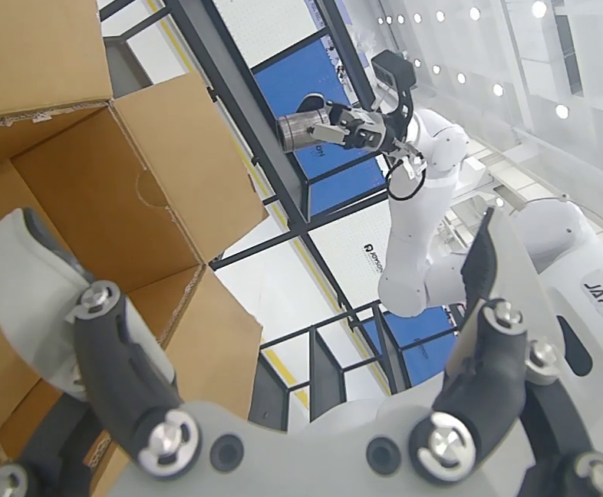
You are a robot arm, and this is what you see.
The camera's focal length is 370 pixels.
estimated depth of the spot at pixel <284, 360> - 8.4 feet.
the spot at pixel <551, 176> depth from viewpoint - 18.7 feet.
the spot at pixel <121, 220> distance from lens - 1.5 feet.
